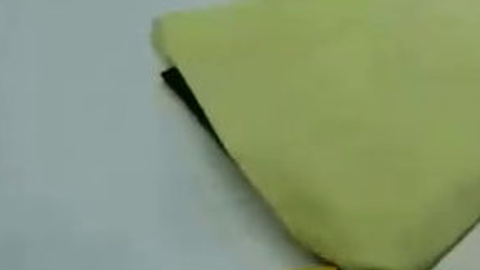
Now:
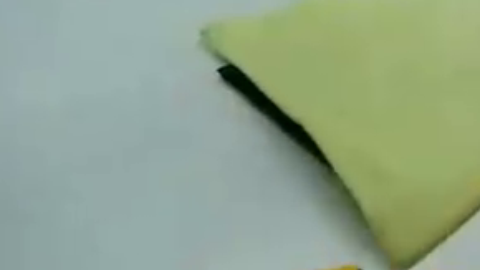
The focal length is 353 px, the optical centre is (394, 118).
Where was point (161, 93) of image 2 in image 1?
[114, 236]
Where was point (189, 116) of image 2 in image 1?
out of view
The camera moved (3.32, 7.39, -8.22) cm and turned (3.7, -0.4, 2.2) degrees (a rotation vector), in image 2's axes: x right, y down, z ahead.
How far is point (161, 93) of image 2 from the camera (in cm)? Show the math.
Match in image 1: (114, 236)
Lens distortion: too large to triangulate
Depth by eye ≈ 18.2 cm
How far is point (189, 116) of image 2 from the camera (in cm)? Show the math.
Match in image 1: out of view, so can't triangulate
Depth by eye ≈ 17.5 cm
